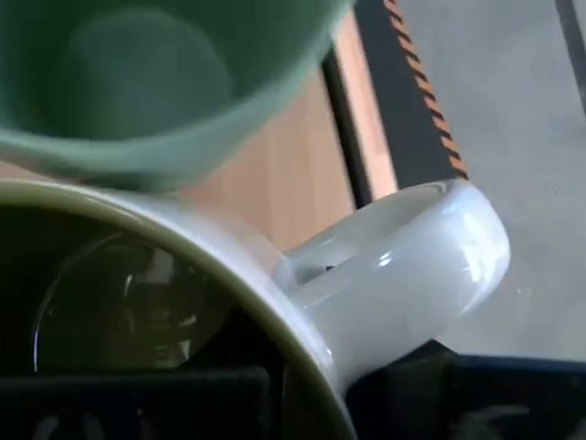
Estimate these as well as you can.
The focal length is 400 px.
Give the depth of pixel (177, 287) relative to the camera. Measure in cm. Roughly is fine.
13 centimetres
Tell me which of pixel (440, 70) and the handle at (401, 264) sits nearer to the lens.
the handle at (401, 264)
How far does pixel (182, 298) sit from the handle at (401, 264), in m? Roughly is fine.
0.09 metres
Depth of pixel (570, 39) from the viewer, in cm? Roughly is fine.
136 centimetres
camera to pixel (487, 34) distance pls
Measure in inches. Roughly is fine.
50 inches
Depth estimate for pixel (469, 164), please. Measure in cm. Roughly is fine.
122 centimetres
